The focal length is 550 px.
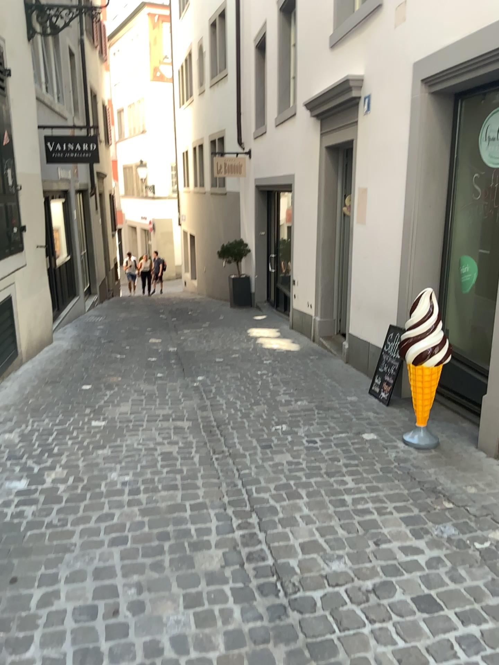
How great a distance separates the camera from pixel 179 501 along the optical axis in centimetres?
273

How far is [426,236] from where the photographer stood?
13.4 feet

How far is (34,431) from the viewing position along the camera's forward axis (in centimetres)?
372

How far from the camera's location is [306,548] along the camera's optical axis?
7.59ft

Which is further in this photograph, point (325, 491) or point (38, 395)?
point (38, 395)

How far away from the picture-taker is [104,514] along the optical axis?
2.61m

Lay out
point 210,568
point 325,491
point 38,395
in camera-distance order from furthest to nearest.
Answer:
point 38,395
point 325,491
point 210,568

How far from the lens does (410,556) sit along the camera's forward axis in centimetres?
223

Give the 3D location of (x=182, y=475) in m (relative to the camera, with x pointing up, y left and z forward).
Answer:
(-0.79, 0.38, 3.04)

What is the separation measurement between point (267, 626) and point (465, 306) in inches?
118

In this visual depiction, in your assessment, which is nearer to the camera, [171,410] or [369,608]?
[369,608]

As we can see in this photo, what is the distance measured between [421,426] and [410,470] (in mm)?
491

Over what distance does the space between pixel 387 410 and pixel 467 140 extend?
2.07 metres

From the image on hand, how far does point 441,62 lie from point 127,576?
3455 mm

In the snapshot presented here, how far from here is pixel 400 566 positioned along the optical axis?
2.17 metres

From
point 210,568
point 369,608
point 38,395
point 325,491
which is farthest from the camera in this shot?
point 38,395

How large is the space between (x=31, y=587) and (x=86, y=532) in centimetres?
37

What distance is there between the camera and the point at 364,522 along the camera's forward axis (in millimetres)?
2490

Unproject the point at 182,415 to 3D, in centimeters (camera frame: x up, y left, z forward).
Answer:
(-63, 51, 411)

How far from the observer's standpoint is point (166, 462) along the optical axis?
3.21 meters

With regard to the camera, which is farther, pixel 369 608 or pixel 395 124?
pixel 395 124

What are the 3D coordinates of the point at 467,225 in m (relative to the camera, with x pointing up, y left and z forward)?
(0.79, -1.63, 4.16)

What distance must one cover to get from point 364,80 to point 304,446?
3321 mm
